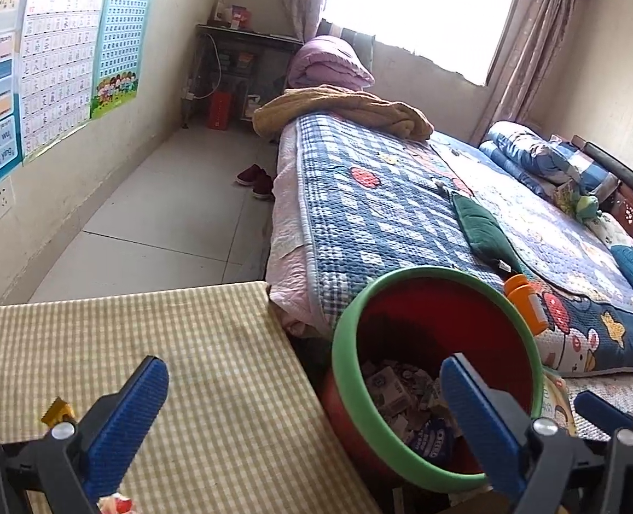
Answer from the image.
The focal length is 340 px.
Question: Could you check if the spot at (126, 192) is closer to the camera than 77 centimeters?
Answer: no

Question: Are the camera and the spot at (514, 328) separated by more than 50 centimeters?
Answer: no

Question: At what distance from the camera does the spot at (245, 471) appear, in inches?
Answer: 10.1 inches

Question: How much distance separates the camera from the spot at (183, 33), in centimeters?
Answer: 150.1 centimeters

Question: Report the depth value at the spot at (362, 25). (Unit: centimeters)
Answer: 208.7 centimeters

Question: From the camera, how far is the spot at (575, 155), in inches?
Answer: 71.6 inches

